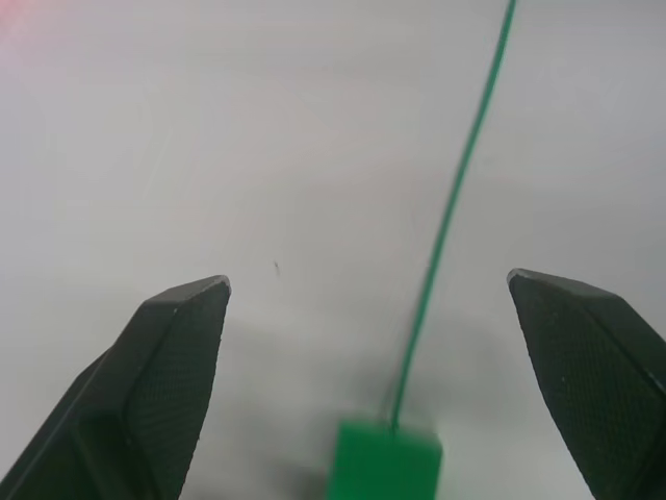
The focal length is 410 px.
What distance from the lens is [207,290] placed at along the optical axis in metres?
0.09

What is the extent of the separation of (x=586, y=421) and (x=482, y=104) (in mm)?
133

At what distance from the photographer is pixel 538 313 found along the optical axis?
0.09 meters

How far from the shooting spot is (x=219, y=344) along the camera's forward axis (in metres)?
0.09

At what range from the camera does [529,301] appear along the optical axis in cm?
9.2

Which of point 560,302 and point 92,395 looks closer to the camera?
point 92,395

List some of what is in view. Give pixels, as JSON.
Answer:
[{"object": "dark green block", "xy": [384, 472]}]

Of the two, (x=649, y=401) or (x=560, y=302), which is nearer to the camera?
(x=649, y=401)

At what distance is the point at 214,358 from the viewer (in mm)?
91

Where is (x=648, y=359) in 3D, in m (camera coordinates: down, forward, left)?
(0.017, 0.060, -0.047)

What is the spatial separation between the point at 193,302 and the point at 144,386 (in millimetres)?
21

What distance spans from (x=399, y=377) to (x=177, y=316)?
3.33 inches

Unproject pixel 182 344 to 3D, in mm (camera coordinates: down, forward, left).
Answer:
(17, 72, 27)

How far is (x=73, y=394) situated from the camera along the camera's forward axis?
0.06 meters

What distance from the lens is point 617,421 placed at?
63 millimetres

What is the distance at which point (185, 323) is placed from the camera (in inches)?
2.94

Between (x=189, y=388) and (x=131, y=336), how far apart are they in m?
0.01
